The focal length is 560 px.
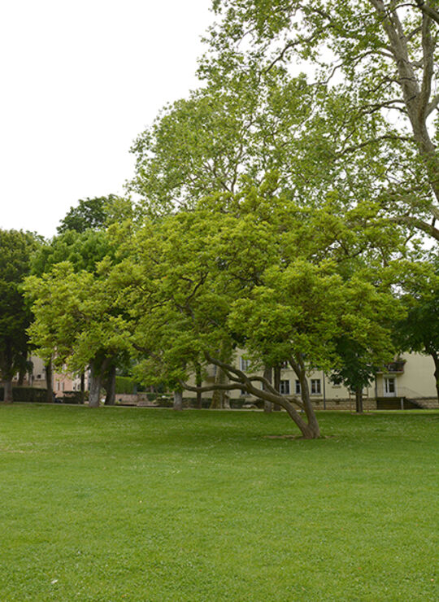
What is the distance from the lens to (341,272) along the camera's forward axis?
23.2 meters

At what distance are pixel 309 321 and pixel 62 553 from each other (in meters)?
12.5

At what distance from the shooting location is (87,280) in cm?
2197

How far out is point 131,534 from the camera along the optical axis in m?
8.23

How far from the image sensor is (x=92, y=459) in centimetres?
1630

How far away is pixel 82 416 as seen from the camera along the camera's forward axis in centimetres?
3419

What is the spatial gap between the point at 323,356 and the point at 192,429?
11079 mm

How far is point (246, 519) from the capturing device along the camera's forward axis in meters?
9.02

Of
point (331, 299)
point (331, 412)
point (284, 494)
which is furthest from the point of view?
point (331, 412)

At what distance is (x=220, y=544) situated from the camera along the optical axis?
303 inches

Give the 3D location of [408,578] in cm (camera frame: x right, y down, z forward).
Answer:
(216, 318, 640)

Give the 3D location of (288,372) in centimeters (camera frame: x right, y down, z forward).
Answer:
(767, 794, 6247)

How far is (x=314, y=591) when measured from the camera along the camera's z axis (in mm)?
6105

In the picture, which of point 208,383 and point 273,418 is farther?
point 208,383

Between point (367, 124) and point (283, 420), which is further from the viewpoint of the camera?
point (283, 420)

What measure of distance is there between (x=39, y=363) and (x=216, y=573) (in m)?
67.5

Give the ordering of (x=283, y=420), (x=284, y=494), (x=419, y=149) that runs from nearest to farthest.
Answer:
1. (x=284, y=494)
2. (x=419, y=149)
3. (x=283, y=420)

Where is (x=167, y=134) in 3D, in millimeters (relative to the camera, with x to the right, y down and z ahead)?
(-3155, -10161, 34188)

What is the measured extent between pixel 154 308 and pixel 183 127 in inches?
625

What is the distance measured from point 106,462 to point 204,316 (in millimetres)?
7004

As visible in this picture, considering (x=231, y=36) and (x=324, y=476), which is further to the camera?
(x=231, y=36)

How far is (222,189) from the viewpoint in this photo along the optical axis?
3512 cm

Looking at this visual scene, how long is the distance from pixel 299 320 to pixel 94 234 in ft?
84.9
